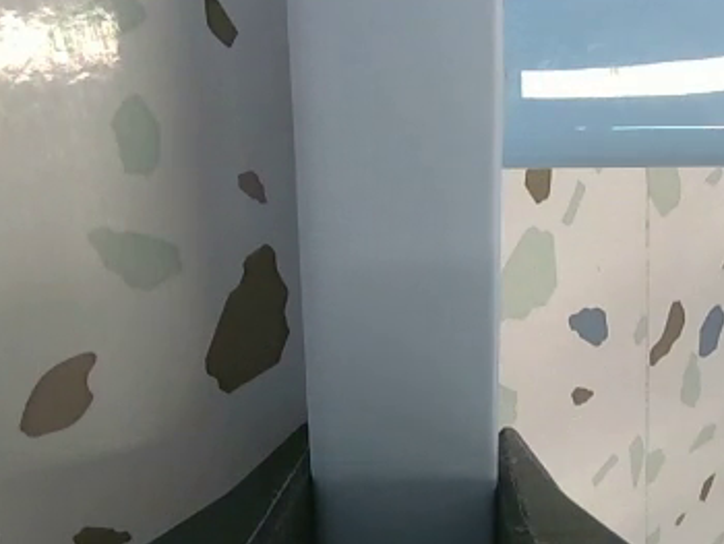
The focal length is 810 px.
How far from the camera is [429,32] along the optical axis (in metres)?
0.100

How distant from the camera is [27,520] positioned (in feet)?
0.412

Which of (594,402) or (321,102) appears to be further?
(594,402)

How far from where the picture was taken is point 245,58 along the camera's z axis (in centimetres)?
13.3

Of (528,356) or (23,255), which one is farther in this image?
(528,356)

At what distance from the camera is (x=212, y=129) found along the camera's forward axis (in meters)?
0.132

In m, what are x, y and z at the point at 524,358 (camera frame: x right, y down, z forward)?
(0.038, 0.020, 0.183)

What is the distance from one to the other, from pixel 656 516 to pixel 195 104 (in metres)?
0.178

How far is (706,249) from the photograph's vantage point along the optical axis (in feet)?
0.718

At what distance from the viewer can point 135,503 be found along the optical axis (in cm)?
13.5

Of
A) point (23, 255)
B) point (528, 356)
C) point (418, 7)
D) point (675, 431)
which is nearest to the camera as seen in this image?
point (418, 7)

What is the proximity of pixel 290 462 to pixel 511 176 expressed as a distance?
0.267 ft

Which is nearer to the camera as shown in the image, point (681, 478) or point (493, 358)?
point (493, 358)

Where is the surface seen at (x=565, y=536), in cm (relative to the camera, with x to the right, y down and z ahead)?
(2.3, 3.0, 9.0)

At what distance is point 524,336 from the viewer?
0.182 metres

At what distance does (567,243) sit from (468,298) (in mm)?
86

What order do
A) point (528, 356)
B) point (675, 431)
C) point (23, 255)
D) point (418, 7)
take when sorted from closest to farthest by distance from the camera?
point (418, 7), point (23, 255), point (528, 356), point (675, 431)

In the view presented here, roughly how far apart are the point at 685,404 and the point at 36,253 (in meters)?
0.180

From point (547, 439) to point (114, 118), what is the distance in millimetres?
124

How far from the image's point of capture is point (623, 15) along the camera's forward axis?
0.369 ft

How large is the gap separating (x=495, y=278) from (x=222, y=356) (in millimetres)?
55

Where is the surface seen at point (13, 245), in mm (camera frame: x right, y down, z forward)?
(-48, -4, 119)

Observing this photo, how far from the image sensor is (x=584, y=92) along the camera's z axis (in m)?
0.115
